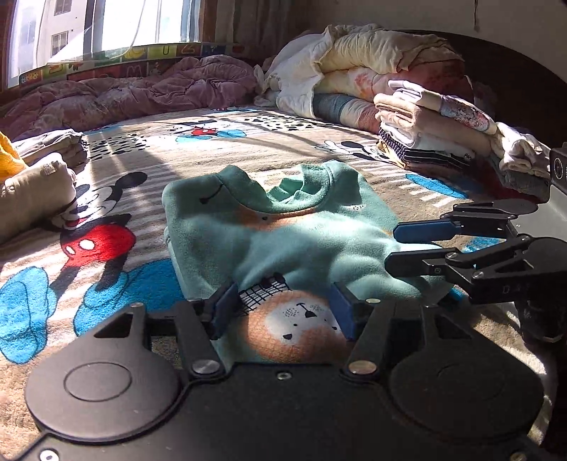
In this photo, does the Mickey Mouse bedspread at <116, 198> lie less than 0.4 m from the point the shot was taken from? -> yep
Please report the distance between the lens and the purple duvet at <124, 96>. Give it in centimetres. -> 101.1
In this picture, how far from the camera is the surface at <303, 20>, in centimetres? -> 155.4
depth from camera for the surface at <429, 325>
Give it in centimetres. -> 7.6
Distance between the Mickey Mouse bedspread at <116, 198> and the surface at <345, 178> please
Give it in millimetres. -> 291
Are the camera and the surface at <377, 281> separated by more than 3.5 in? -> yep
